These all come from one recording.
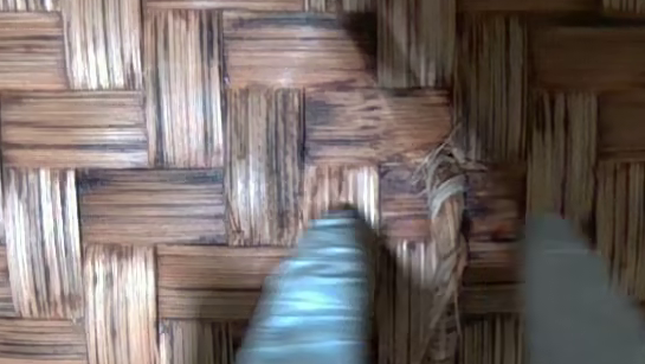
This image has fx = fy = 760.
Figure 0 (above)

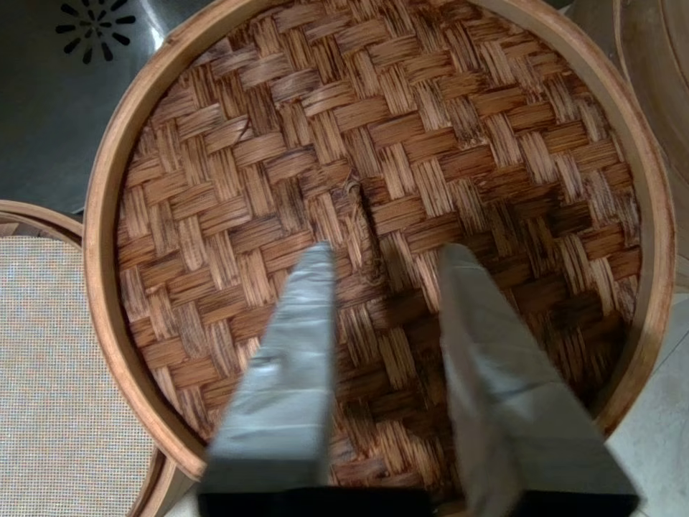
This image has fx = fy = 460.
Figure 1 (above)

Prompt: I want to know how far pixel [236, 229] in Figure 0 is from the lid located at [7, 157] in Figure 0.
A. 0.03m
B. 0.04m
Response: B

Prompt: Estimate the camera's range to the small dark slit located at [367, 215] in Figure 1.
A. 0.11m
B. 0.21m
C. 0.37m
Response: B

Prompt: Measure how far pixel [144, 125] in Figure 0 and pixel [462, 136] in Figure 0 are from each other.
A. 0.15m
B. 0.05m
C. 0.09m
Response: B

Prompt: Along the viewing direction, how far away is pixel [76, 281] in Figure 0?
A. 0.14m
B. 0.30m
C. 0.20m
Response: A

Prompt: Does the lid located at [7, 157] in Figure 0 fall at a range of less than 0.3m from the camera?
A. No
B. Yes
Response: B

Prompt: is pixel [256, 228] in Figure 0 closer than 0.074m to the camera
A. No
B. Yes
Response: A

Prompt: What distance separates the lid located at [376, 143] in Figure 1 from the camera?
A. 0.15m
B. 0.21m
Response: B

